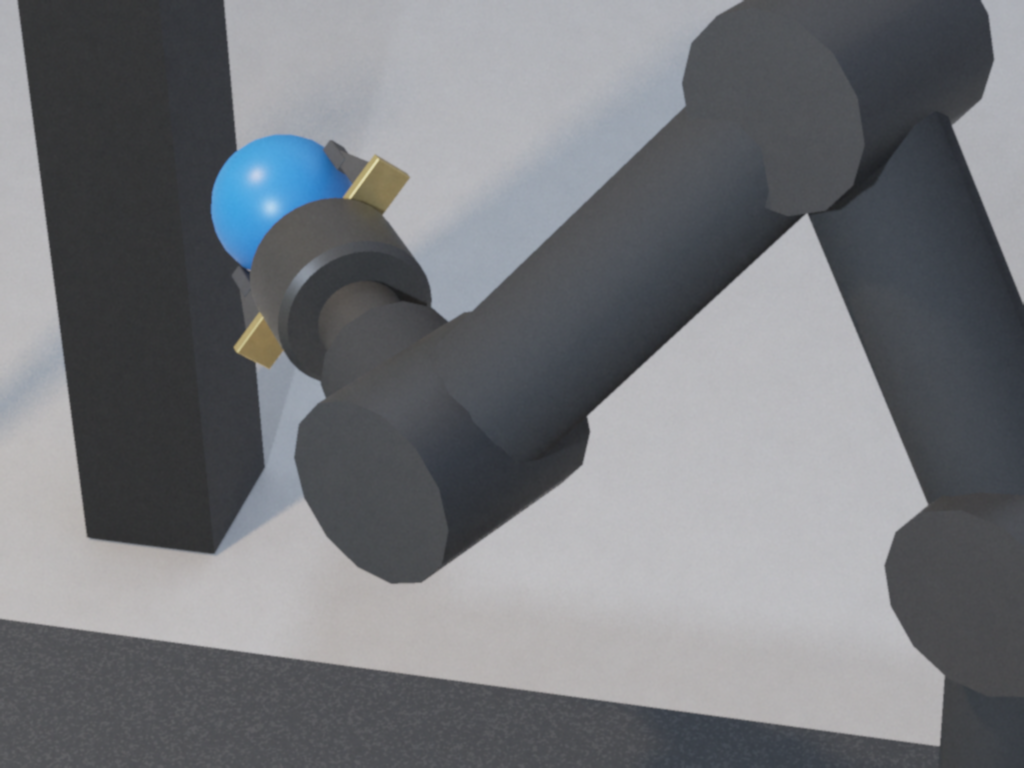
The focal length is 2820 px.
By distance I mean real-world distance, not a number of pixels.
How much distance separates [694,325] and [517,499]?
6.604 feet

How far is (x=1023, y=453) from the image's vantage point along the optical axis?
1136 millimetres

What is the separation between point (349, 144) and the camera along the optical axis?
11.820 feet

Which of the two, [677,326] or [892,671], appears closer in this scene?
[677,326]

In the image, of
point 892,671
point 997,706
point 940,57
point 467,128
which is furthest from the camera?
point 467,128

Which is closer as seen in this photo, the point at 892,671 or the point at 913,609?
the point at 913,609

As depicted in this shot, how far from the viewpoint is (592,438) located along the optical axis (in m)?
3.004

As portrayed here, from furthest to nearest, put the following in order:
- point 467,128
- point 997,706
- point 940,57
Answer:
1. point 467,128
2. point 997,706
3. point 940,57

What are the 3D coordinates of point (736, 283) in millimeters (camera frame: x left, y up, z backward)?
(-261, 117, -3276)

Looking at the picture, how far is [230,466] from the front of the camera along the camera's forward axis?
9.366 feet

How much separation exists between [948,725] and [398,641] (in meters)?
1.527

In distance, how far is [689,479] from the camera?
293.3 cm

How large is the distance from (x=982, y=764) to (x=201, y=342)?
1616 mm

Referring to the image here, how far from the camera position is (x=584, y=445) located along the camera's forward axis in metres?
1.224

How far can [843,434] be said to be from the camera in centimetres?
299.8

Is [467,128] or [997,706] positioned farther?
[467,128]

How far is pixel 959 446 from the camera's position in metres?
1.137

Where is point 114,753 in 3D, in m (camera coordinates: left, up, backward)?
(0.194, -0.181, -1.381)

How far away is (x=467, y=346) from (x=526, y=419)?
0.129 feet

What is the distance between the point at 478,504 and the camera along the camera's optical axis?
117.2 centimetres

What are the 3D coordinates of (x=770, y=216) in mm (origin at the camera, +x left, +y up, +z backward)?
(-104, 67, -1133)

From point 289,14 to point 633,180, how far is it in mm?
2859

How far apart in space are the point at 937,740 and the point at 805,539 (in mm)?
333
